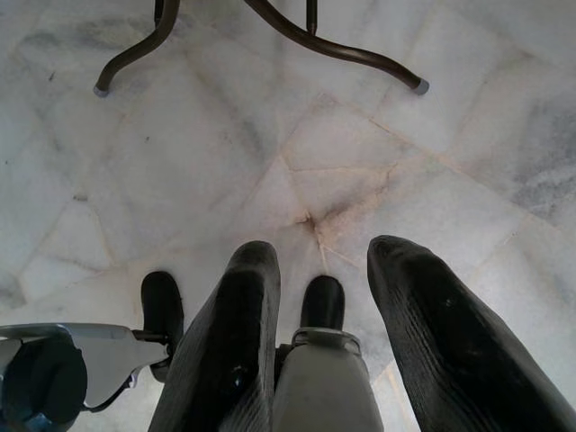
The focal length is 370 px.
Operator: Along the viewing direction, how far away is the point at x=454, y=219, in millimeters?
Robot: 637 mm
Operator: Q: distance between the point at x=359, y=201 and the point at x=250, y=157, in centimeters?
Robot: 22.2 cm
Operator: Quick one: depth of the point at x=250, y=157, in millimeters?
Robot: 698 mm
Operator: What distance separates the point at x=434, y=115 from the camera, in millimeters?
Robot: 664 mm
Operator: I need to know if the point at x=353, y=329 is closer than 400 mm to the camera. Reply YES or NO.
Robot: NO
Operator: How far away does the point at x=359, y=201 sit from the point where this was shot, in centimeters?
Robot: 65.9 cm
